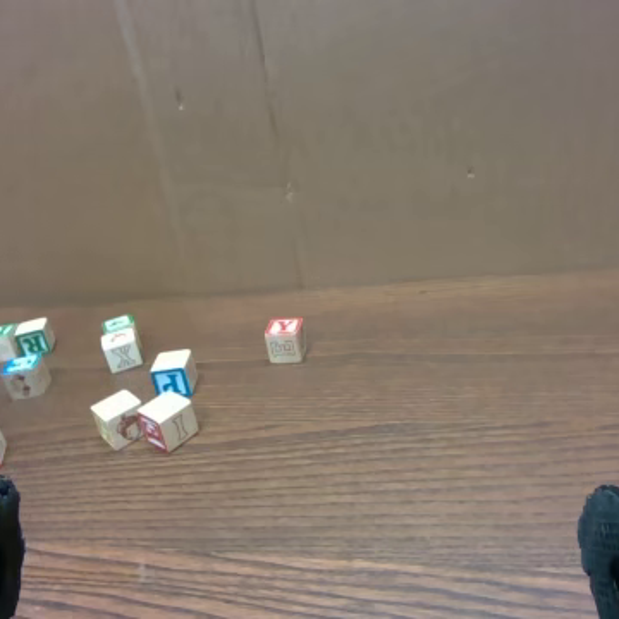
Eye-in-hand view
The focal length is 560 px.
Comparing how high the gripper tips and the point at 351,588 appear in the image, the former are higher.
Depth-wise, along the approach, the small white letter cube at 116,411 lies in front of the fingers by 28 centimetres.
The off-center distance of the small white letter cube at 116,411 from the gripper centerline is 15 centimetres left.
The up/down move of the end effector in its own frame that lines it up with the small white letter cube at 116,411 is 18 centimetres down.
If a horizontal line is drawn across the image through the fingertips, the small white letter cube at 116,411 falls above it.
